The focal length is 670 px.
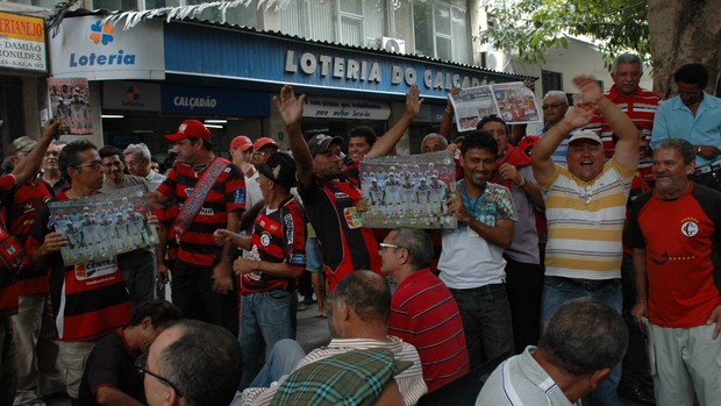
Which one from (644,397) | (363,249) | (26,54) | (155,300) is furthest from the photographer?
(26,54)

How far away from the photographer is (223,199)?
532 cm

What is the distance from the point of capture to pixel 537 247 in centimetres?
478

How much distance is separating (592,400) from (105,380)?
2954mm

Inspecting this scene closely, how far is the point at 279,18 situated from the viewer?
529 inches

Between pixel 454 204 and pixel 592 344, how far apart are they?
5.88 feet

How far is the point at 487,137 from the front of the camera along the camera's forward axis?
4320 mm

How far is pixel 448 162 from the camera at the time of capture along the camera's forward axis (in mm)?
4188

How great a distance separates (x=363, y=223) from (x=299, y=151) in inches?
24.1

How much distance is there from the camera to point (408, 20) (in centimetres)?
1725

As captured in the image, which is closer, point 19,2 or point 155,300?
point 155,300

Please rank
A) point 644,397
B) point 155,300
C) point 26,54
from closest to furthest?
point 155,300, point 644,397, point 26,54

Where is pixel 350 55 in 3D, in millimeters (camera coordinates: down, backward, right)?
(-2904, -13203, -194)

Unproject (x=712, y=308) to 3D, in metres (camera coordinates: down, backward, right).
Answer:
(0.63, -3.98, 2.09)

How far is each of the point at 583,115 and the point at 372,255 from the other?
1613 millimetres

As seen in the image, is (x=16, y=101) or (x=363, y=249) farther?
(x=16, y=101)

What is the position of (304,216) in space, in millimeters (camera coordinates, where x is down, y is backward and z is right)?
(98, -4703, -395)

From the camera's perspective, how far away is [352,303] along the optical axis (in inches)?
115

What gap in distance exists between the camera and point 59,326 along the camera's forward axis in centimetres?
442

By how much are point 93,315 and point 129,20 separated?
5.40 meters

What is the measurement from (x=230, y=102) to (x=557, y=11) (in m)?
6.58

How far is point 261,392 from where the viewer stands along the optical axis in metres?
3.16
